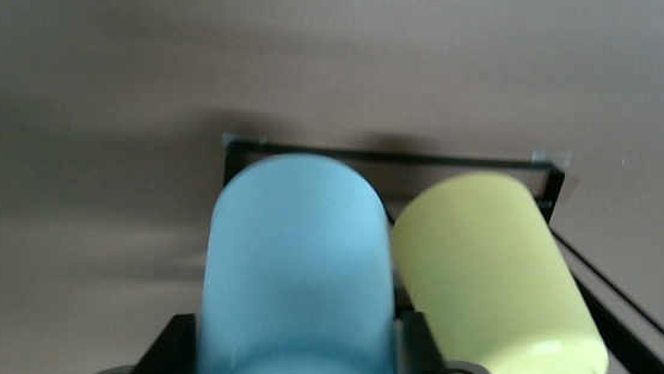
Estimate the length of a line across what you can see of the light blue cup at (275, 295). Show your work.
Actual span ≈ 6.0 cm
Edges: (203, 295), (392, 295)
Span in pixels = 392 - 203 = 189 px
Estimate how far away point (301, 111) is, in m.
0.283
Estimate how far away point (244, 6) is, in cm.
25.3
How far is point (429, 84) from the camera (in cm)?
29.0
